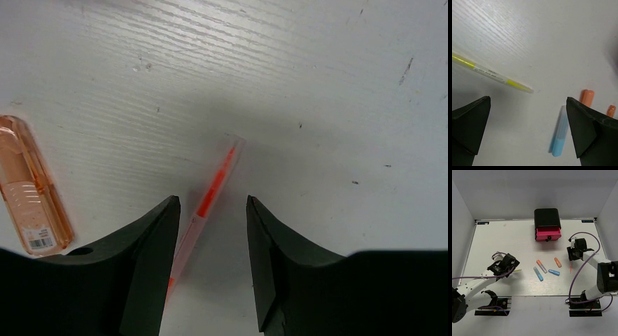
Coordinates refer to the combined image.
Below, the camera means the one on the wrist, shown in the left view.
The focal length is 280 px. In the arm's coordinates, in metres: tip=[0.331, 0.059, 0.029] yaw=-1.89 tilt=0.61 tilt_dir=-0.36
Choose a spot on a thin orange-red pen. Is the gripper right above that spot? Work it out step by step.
Thin orange-red pen: at (210, 196)
Going straight down, the gripper lands at: (213, 189)
Error right in the picture ≈ -0.002 m
Error up in the picture ≈ -0.005 m
Picture right, in the arm's axes = (cos(yaw), sin(yaw)) = (cos(-1.89), sin(-1.89)) = (-0.314, -0.949)
Picture up, in the arm's axes = (-sin(yaw), cos(yaw)) = (0.949, -0.314)
Move = error right × picture right + error up × picture up = -0.002 × (-0.314, -0.949) + (-0.005) × (0.949, -0.314) = (-0.004, 0.003) m
Goal = tip + move = (0.331, 0.059) + (-0.004, 0.003) = (0.327, 0.062) m
Length of the move = √((-0.004)² + 0.003²) = 0.005 m
Lined up (within 0.02 m)? 0.005 < 0.02, so yes
